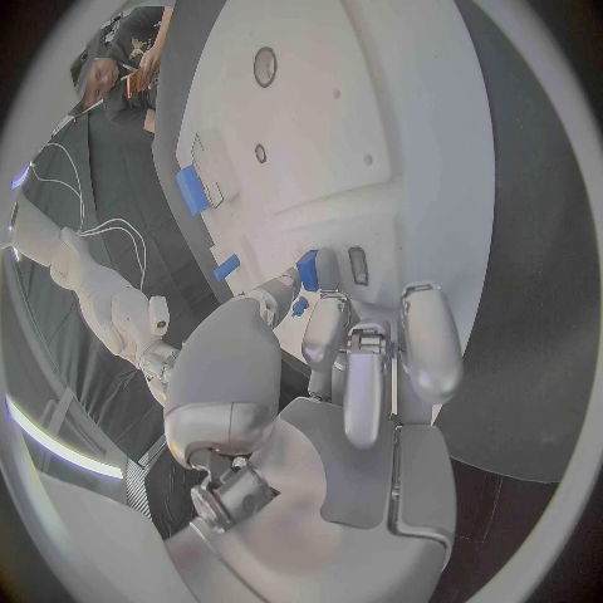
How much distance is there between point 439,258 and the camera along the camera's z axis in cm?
7.5

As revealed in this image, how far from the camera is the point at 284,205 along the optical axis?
4.83 inches

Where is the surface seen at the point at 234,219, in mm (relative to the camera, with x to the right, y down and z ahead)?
(-89, -87, 199)

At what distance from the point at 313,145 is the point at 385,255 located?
0.216 feet

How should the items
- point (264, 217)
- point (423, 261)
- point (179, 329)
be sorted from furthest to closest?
point (179, 329) > point (264, 217) > point (423, 261)

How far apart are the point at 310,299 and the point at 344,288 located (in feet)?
0.201

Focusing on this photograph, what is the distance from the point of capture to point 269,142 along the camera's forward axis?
98 millimetres

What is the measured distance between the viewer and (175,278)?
0.836 meters

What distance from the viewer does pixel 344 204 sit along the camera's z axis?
0.098 meters

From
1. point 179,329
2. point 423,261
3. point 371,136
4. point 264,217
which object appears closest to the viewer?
point 371,136

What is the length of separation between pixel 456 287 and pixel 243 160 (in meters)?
0.178

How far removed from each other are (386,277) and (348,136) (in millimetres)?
68

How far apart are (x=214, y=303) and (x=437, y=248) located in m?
1.250

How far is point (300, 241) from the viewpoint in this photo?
0.138 meters

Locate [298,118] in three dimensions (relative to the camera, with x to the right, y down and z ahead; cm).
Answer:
(-0.3, -8.5, 7.7)

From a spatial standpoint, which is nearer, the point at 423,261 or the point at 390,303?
the point at 423,261

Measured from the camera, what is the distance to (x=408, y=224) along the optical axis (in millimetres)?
78

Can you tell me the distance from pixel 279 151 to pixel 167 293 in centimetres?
106.4

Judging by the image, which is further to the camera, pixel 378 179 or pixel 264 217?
pixel 264 217

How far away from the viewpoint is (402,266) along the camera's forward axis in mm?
94

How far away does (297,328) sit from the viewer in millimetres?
256

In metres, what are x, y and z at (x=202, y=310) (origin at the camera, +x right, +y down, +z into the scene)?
(-0.689, 0.040, 1.047)

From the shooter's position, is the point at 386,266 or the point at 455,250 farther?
the point at 386,266
